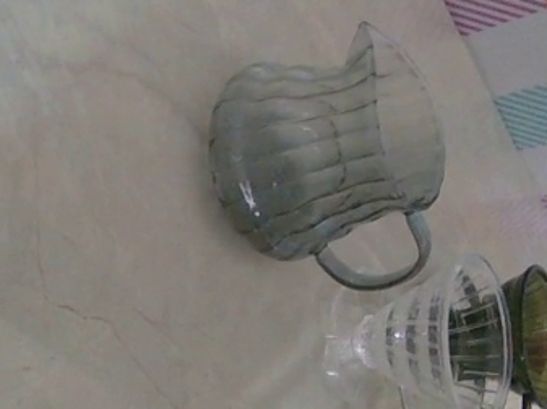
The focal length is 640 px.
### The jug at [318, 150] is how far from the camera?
It's 29.7 centimeters away.

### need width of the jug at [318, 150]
Around 11.9 centimeters across.

